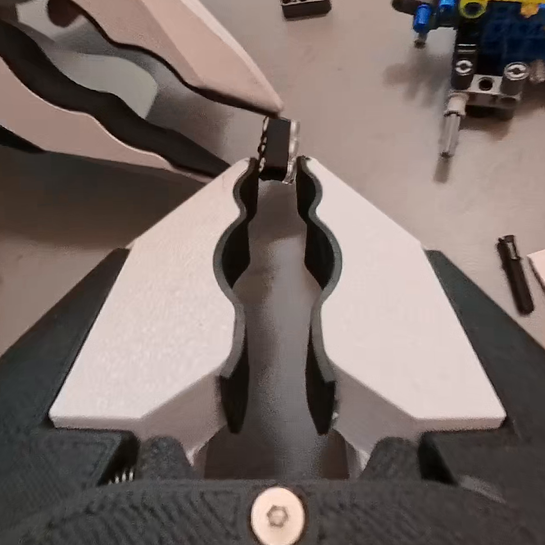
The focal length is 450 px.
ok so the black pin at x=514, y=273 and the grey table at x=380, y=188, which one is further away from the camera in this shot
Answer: the grey table
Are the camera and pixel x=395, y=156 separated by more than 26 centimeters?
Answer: nope
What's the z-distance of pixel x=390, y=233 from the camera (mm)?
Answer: 98 millimeters
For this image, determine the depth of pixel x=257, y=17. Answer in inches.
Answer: 7.9 inches
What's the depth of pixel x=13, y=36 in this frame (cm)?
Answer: 13.2 centimeters
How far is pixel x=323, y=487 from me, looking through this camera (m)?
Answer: 0.057 meters
